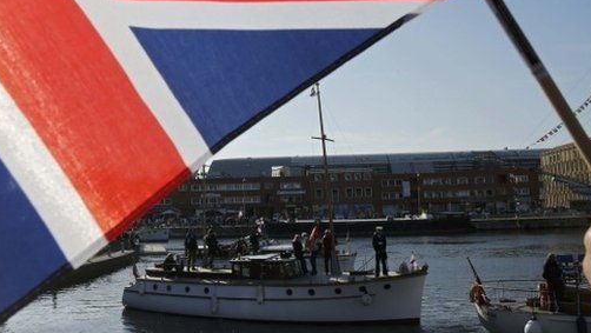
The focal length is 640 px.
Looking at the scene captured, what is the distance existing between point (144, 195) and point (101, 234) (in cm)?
24

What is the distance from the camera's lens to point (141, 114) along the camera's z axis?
2789 mm

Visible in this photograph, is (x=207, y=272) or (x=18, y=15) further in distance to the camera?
(x=207, y=272)

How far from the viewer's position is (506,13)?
2.30 m

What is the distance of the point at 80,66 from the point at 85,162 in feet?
1.39

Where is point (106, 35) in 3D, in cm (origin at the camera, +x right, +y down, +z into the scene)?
(-83, -58, 279)

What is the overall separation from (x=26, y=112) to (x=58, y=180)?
0.32 meters

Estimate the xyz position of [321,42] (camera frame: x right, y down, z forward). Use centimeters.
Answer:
(12, -56, 290)

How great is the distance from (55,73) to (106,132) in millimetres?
330

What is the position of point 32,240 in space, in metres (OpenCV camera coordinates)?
(-1.04, 0.29, 2.50)

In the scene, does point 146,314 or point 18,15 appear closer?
point 18,15

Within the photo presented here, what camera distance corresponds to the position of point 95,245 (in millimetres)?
2546

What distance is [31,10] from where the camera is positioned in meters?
2.68

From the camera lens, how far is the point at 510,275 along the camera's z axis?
4388 cm

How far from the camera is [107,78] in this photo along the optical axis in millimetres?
2770

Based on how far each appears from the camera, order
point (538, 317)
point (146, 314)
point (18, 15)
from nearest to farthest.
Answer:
point (18, 15) → point (538, 317) → point (146, 314)

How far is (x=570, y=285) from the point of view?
24.2m

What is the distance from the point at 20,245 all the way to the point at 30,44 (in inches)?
33.6

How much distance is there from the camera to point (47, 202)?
2.57 meters

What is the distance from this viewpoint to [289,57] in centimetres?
289

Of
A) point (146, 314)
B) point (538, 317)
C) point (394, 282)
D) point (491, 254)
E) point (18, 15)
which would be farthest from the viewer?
point (491, 254)

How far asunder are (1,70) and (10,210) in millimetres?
587
